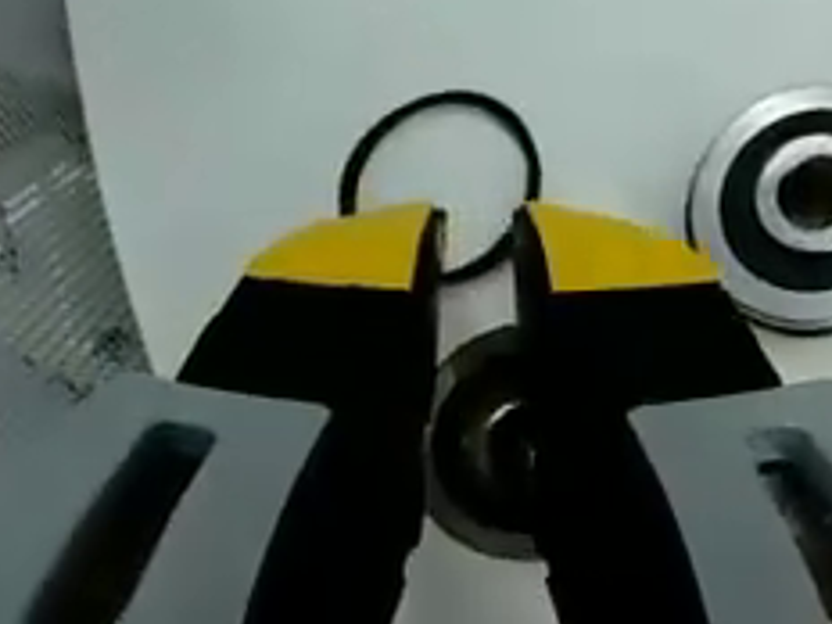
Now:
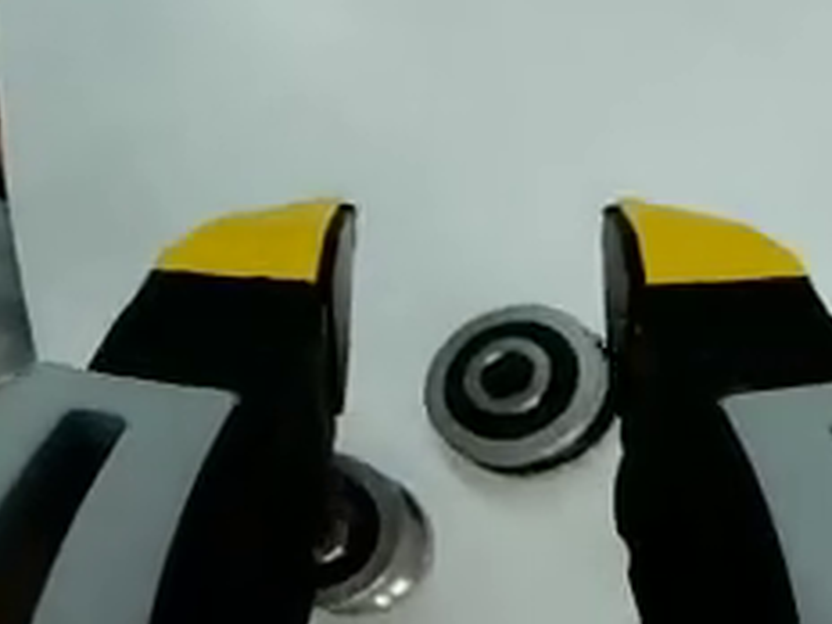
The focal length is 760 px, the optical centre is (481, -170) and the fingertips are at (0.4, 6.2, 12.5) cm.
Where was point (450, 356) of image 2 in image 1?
[727, 170]
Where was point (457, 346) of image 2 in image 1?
[737, 157]
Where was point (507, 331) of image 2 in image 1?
[803, 132]
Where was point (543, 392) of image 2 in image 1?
out of view
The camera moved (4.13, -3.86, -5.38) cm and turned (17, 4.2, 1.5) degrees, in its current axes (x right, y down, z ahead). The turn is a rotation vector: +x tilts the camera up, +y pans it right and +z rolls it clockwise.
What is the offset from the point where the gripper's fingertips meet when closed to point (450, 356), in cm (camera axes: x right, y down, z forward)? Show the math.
Same point in image 1: (727, 170)
Lens distortion: too large to triangulate
Depth by eye: about 14.6 cm
Right of the camera: about -0.7 cm
Down from the camera: about 12.2 cm
Offset = (right, down, depth) - fingertips = (-0.7, 12.2, 14.6) - (0.4, 6.2, 12.5) = (-1.1, 6.0, 2.1) cm
If I closed now, would that point be between the fingertips? no
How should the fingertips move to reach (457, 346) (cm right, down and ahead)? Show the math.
Same point in image 1: (737, 157)
Lens distortion: too large to triangulate
Depth by eye: about 14.9 cm
Right of the camera: about -0.6 cm
Down from the camera: about 12.1 cm
Offset = (right, down, depth) - fingertips = (-0.6, 12.1, 14.9) - (0.4, 6.2, 12.5) = (-1.0, 5.9, 2.4) cm
If I closed now, would that point be between the fingertips? no
